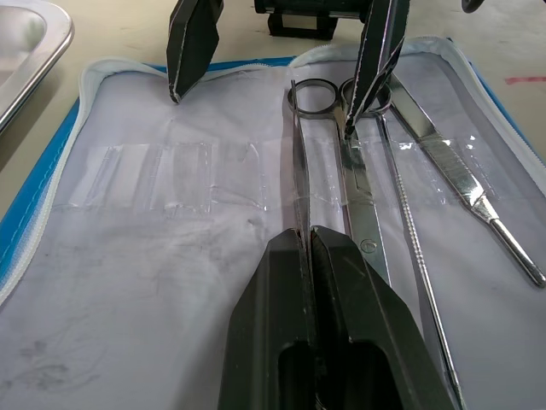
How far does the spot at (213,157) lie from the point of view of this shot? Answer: About 0.131 m from the camera.
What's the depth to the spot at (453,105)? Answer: That's 0.138 m.
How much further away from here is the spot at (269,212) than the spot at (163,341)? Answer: 0.026 m behind.
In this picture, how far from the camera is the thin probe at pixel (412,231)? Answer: 0.103 m.
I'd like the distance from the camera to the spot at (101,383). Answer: Depth: 0.079 m.
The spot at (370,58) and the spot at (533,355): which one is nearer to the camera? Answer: Pretty sure it's the spot at (533,355).
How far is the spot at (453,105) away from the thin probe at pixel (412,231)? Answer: 0.068 m
